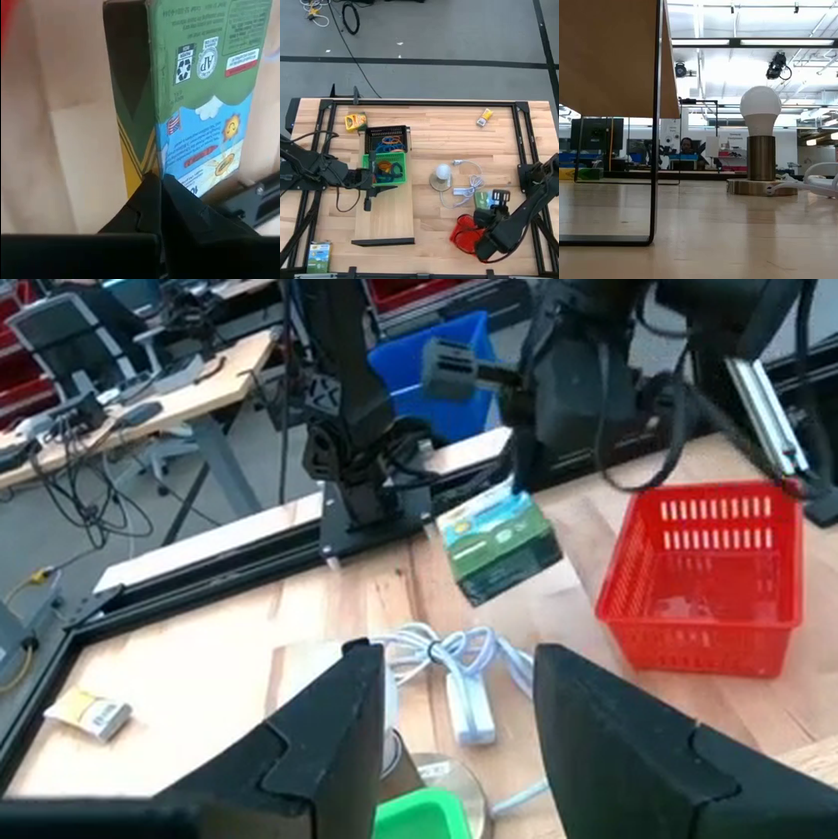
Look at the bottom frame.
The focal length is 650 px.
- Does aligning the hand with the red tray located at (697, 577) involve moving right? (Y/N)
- Y
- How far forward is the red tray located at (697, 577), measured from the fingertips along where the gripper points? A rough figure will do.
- The red tray located at (697, 577): 36 centimeters.
